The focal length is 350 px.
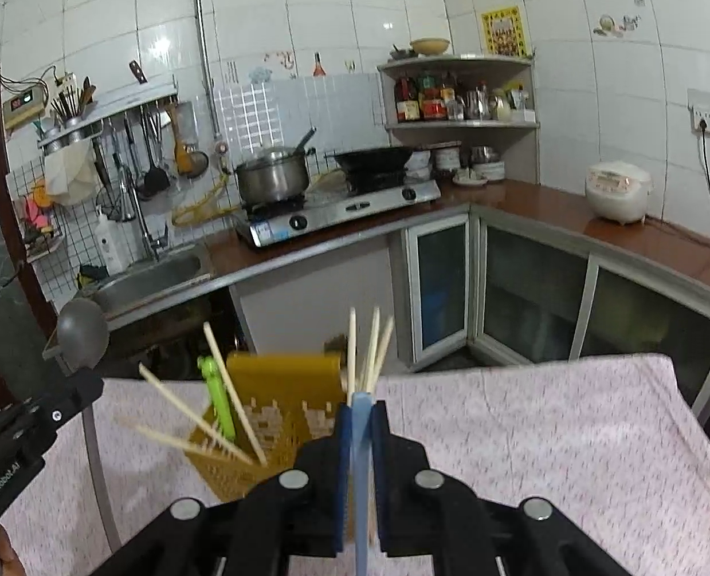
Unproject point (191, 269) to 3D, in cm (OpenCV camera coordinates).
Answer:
(-52.2, -6.6, 104.9)

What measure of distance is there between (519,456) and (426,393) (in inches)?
6.15

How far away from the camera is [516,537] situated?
0.195 feet

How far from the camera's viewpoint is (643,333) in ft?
2.607

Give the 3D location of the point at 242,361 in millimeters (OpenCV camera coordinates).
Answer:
(-101, 64, 299)

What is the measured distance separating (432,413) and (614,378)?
0.282 metres

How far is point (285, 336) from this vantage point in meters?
1.163

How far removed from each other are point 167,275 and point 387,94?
1.333 m

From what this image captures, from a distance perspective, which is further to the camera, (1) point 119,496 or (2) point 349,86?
(2) point 349,86

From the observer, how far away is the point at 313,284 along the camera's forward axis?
1.154 metres

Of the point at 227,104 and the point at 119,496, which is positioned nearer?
the point at 119,496

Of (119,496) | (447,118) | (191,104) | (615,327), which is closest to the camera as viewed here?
(119,496)

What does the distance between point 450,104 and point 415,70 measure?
0.264 metres

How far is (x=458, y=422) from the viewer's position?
0.398 meters

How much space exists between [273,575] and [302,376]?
0.243 meters

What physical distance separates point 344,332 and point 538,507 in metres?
1.238

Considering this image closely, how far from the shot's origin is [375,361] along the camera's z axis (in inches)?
10.78

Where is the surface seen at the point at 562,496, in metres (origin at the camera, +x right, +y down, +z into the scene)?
(0.218, 0.212, 0.273)

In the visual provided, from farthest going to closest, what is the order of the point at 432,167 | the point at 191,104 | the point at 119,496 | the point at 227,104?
the point at 432,167 > the point at 227,104 > the point at 191,104 > the point at 119,496

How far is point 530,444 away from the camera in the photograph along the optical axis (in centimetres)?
34.2

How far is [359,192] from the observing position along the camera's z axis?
49.13 inches

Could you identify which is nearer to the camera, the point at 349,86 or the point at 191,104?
the point at 191,104

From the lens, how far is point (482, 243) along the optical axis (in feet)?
4.320
